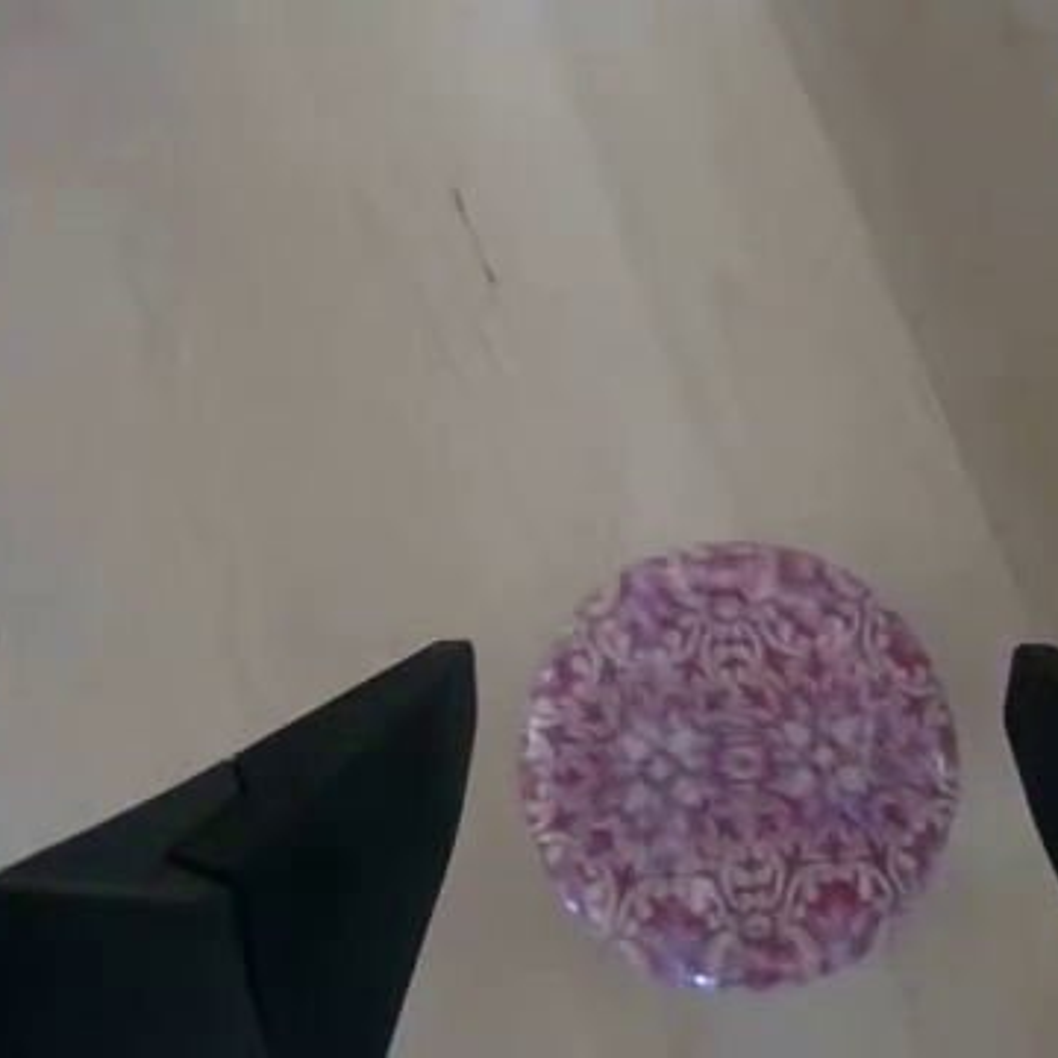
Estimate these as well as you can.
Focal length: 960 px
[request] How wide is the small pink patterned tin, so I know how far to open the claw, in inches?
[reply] About 2.4 inches.
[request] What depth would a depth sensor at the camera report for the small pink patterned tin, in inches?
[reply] About 5.2 inches.
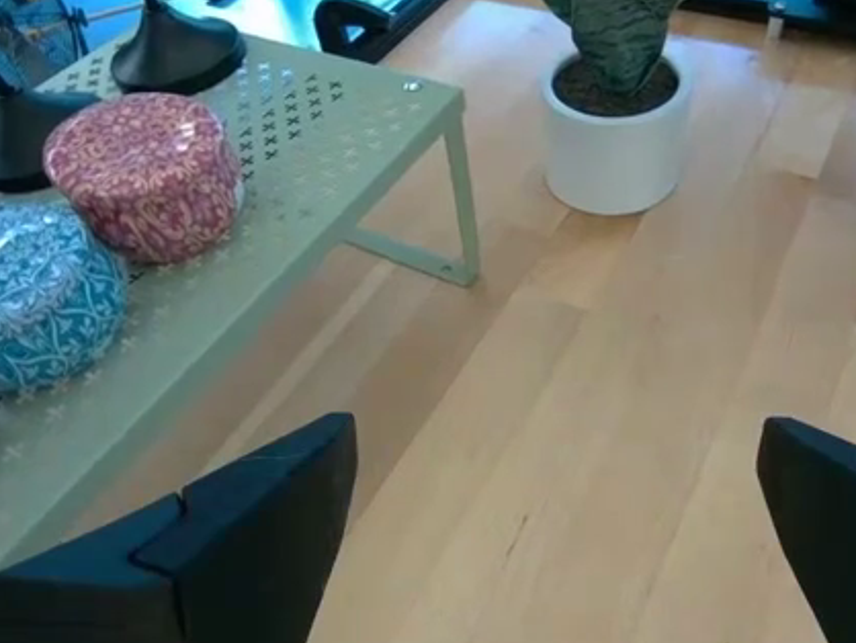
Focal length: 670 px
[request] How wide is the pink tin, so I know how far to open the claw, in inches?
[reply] About 2.2 inches.
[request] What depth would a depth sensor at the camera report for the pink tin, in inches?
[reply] About 9.0 inches.
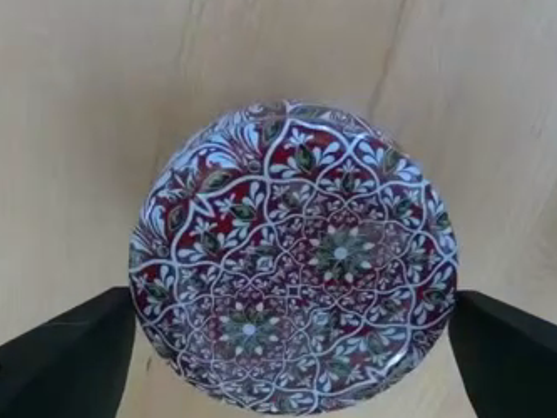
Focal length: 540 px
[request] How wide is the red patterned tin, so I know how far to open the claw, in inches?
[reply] About 2.4 inches.
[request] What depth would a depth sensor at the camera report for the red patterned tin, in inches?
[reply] About 3.8 inches.
